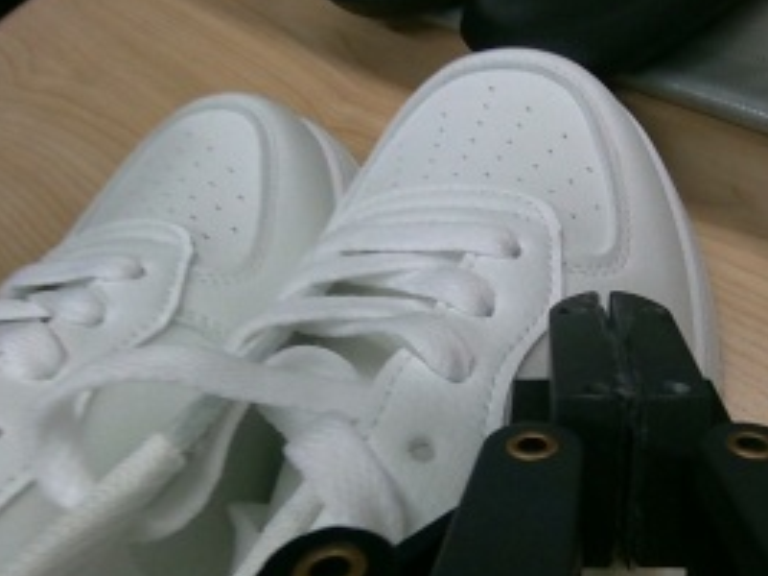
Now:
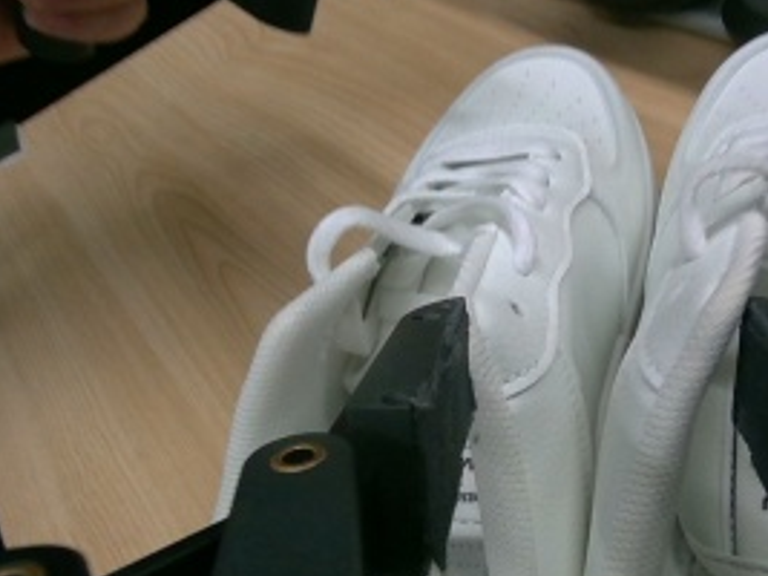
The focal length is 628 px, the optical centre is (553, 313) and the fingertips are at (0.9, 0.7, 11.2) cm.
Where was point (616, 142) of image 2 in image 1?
[260, 226]
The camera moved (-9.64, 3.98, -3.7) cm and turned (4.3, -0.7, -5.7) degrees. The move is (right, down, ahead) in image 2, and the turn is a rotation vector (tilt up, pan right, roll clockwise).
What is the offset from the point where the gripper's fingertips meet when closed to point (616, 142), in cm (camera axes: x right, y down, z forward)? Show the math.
Same point in image 1: (260, 226)
Lens distortion: small
Without the rotation = (260, 226) rotated by (-4.3, 0.7, 5.7) degrees = (280, 246)
Shift in x = 280 - 616 = -336 px
Pixels from centre = 280 - 553 = -273 px
Depth = (focal length × move right - pixels from centre × move ahead) / shift = (628 × (-9.64) - (-273) × (-3.7)) / (-336) = (-6053.92 - 1010.1) / (-336) = -7064.02 / (-336) = 21.0 cm
Right of the camera = (x - centre x) × depth / focal length = (616 - 553) × 21.0 / 628 = 2.1 cm
Down from the camera = (y - centre y) × depth / focal length = (142 - 313) × 21.0 / 628 = -5.7 cm
Offset = (right, down, depth) - fingertips = (2.1, -5.7, 21.0) - (0.9, 0.7, 11.2) = (1.2, -6.4, 9.8) cm
Between the fingers? no
